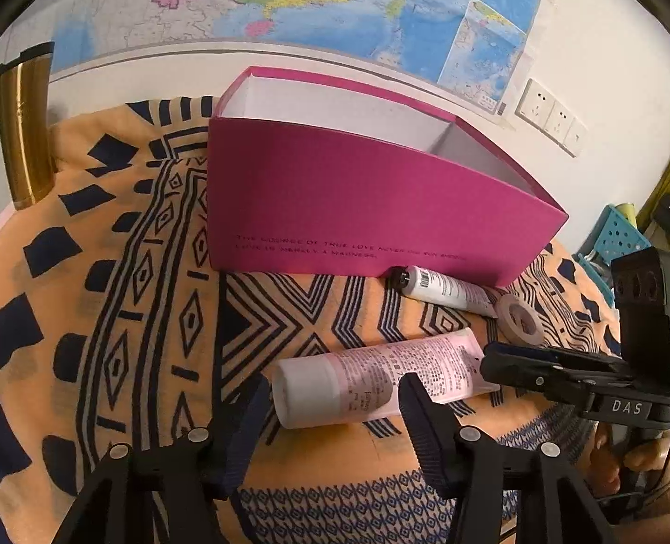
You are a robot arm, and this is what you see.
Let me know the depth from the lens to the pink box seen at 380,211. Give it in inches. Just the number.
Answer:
6.8
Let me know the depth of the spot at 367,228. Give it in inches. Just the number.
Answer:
7.1
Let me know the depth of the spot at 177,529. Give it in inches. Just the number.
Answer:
1.4
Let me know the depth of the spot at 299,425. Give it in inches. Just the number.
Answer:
4.4
